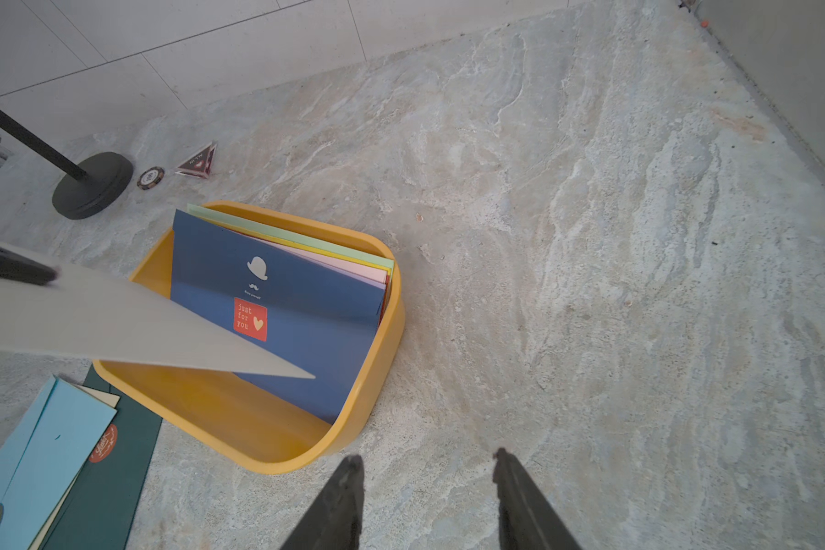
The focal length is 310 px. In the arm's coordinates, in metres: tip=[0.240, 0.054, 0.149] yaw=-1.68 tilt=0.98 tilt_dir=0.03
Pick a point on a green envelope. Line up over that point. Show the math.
Green envelope: pixel (96, 514)
Where the gripper would land: (468, 471)
Error right in the image ≈ -0.312 m
Error up in the image ≈ -0.031 m
Image right, in the arm's axes = (cos(yaw), sin(yaw)) = (cos(-1.68), sin(-1.68)) = (-0.109, -0.994)
Image up, in the arm's axes = (-sin(yaw), cos(yaw)) = (0.994, -0.109)
Move = error right * image right + error up * image up = -0.312 * (-0.109, -0.994) + (-0.031) * (0.994, -0.109) = (0.003, 0.314) m
Target = tip + move = (0.240, 0.054) + (0.003, 0.314) = (0.243, 0.368) m
Length of the move = sqrt(0.003^2 + 0.314^2) = 0.314 m
Lined up to begin with (within 0.02 m)? 0.314 >= 0.02, so no
